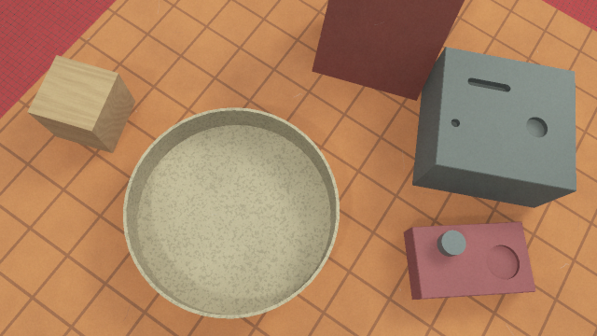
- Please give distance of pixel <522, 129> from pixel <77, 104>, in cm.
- Roughly 29.9 cm.
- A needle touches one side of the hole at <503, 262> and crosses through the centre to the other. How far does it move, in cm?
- Roughly 2.3 cm.
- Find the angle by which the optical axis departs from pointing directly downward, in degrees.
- Roughly 18 deg.
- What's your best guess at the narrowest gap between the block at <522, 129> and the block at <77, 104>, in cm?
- Roughly 22.0 cm.
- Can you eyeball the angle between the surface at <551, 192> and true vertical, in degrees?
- Roughly 0 deg.
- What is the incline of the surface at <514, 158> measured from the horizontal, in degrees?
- Roughly 0 deg.
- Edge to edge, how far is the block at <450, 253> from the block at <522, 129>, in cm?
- Roughly 1.9 cm.
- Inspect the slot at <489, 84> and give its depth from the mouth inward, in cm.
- Roughly 0.6 cm.
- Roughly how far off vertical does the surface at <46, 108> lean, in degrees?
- Roughly 90 deg.
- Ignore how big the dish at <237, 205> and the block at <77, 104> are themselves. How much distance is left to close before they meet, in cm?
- Roughly 3.2 cm.
